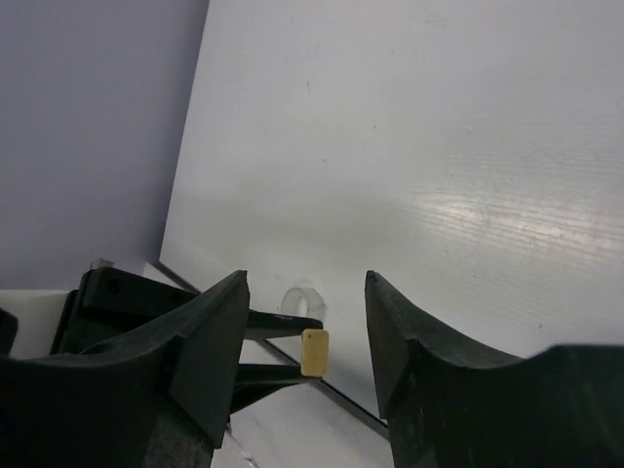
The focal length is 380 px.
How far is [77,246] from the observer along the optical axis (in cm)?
72.0

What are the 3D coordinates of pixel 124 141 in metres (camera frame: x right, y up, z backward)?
(-0.383, 0.174, -0.740)

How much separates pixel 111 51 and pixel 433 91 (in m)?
0.630

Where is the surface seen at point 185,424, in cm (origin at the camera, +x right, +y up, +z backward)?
(-2.9, -4.2, -8.2)

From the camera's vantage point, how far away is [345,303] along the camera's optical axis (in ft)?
1.333

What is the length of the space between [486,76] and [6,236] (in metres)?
0.765

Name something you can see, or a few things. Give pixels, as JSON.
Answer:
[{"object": "clear ring", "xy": [300, 295]}]

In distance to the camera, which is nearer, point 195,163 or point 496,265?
point 496,265

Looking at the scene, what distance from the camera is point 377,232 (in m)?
0.386

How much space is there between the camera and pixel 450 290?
1.061 feet

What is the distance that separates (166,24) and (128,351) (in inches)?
33.27

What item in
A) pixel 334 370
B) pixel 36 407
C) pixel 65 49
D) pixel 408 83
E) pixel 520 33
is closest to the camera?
pixel 36 407

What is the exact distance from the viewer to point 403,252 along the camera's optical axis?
0.362m

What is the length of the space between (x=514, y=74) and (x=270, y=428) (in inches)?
18.06

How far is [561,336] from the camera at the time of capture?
0.858 ft

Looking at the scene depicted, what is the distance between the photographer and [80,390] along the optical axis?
0.048 metres

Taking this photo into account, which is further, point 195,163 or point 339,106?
point 195,163

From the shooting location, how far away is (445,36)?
0.355 metres
